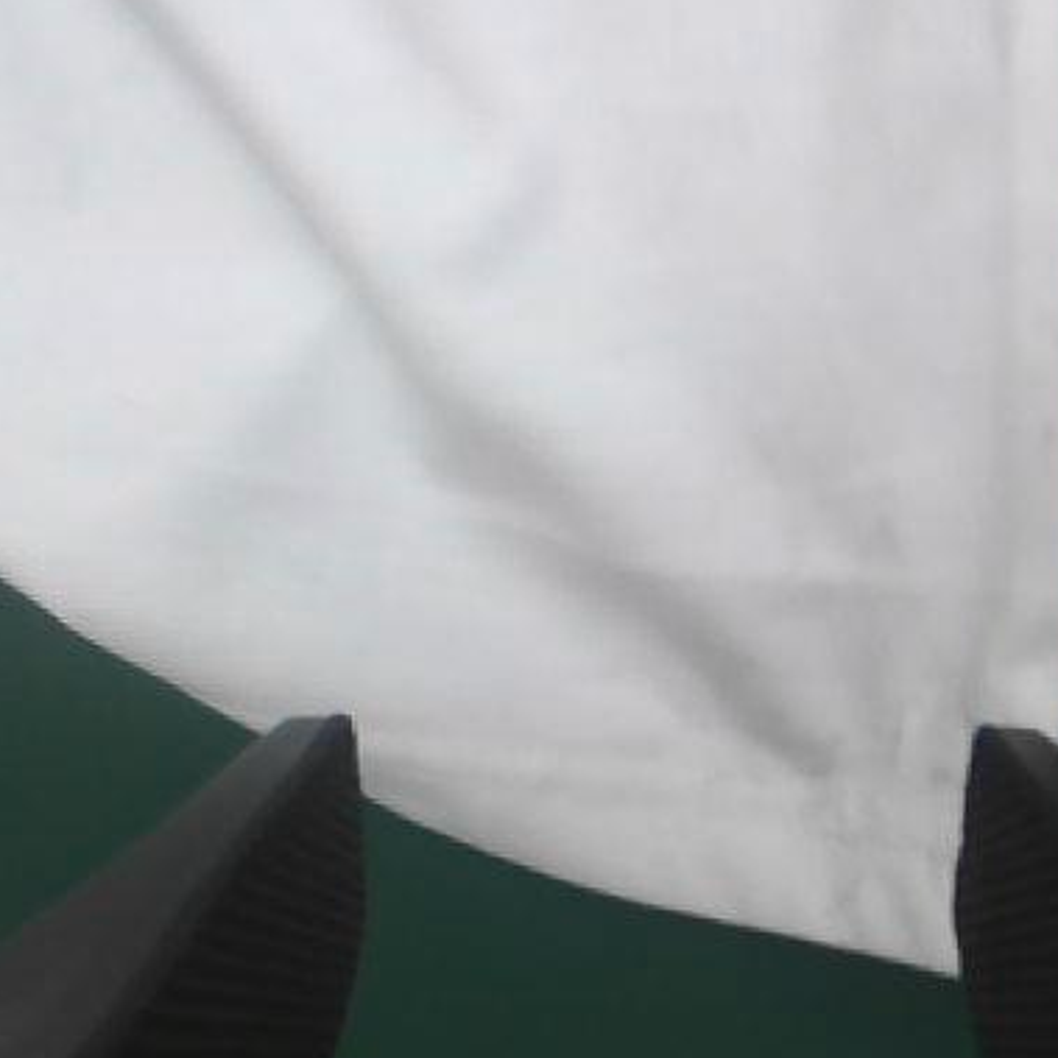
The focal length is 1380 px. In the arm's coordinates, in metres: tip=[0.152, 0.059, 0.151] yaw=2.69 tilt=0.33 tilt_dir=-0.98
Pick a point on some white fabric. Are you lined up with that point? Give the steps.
White fabric: pixel (484, 305)
Spot straight below the gripper: (808, 584)
Offset right in the picture: about -0.047 m
Offset up in the picture: about 0.037 m
Picture right, in the arm's axes = (cos(yaw), sin(yaw)) = (cos(2.69), sin(2.69)) = (-0.900, 0.436)
Picture up, in the arm's axes = (-sin(yaw), cos(yaw)) = (-0.436, -0.900)
Move = offset right * picture right + offset up * picture up = -0.047 * (-0.900, 0.436) + 0.037 * (-0.436, -0.900) = (0.026, -0.054) m
New position = tip + move = (0.152, 0.059) + (0.026, -0.054) = (0.178, 0.005) m
Length of the move = sqrt(0.026^2 + (-0.054)^2) = 0.060 m
Lined up (within 0.02 m)? 0.060 >= 0.02, so no
